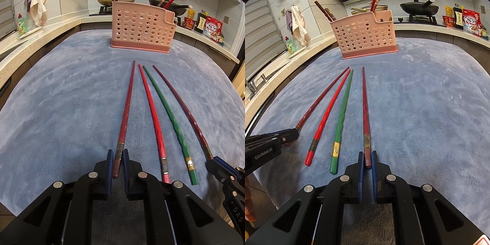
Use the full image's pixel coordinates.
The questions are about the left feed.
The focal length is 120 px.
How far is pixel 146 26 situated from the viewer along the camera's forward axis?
0.224m

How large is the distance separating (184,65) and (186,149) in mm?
251

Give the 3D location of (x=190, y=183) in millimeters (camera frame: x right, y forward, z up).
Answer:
(89, 115, -78)

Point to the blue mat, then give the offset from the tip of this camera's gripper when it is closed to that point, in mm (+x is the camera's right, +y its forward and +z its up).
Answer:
[51,113], offset (-101, 21, 48)

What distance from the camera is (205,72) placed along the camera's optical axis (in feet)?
0.894

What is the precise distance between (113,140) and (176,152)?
3.27 inches

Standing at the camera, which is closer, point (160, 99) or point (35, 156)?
point (35, 156)

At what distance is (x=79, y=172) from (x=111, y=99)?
0.113m

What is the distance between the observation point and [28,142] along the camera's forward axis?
0.407ft

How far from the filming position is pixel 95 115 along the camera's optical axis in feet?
0.510

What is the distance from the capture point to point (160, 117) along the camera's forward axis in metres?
0.163

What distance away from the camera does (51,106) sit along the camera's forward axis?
15.9cm

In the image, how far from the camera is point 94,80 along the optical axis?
0.193 meters

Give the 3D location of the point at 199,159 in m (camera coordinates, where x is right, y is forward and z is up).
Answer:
(0.110, 0.132, -0.053)

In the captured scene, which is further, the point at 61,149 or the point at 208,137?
the point at 208,137

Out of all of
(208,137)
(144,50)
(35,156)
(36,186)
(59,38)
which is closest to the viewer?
(36,186)

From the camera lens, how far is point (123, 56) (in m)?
0.252

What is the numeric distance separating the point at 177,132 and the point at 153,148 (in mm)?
44
